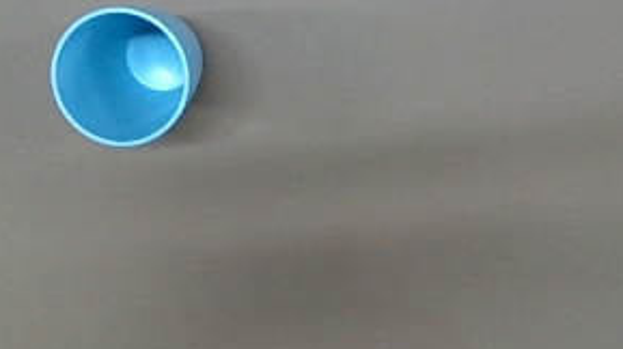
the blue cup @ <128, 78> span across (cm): 8.5
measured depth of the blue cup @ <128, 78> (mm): 565
